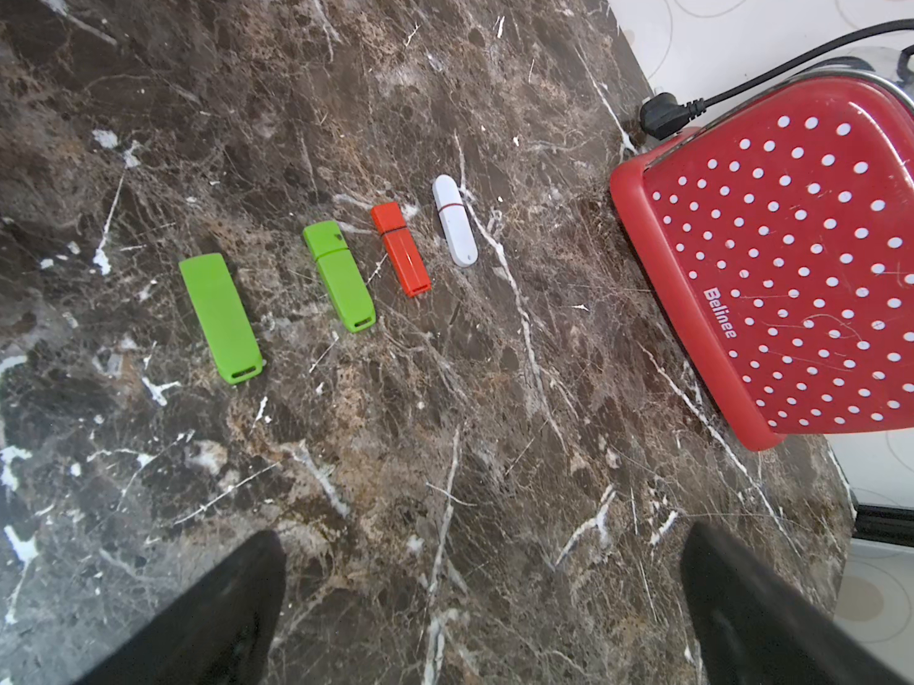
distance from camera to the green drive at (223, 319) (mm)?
It's roughly 194 mm from the lens.
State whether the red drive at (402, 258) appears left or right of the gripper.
Left!
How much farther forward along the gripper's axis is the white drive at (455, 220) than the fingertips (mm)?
Looks like 211 mm.
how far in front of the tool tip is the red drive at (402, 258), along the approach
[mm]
175 mm in the pointing direction.
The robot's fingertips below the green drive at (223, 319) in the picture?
Yes.
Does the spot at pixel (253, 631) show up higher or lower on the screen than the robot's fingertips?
In the shot, the spot at pixel (253, 631) appears lower than the robot's fingertips.
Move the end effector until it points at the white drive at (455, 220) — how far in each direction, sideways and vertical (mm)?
That's 24 mm to the left and 15 mm up.
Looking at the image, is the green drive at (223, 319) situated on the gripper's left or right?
Left, judging by the image.
